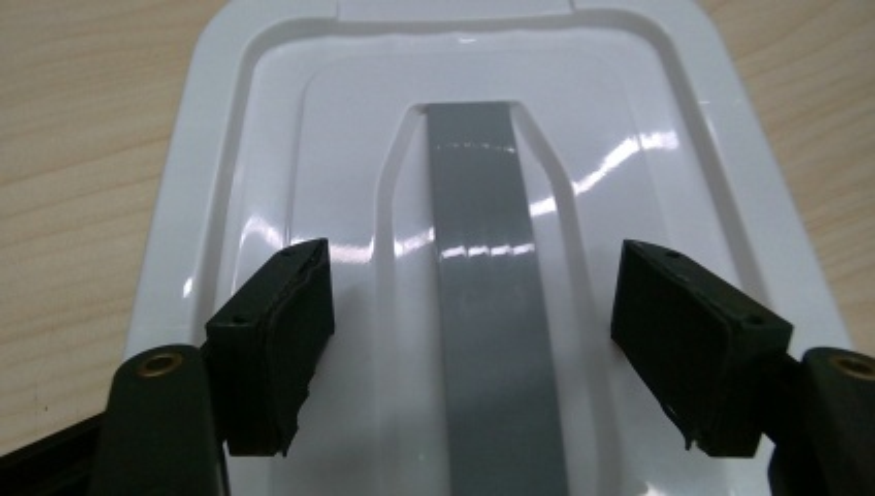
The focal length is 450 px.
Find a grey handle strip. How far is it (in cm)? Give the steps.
Location: (500, 377)
Edges: (441, 303), (542, 296)
Span in pixels = √((542 - 441)² + (303 - 296)²) = 101 px
Real span ≈ 2.6 cm
Depth = focal length · real span / span in pixels = 450 · 2.6 / 101 = 11.6 cm
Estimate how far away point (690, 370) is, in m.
0.072
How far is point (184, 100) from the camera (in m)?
0.133
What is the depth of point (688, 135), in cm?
13.5
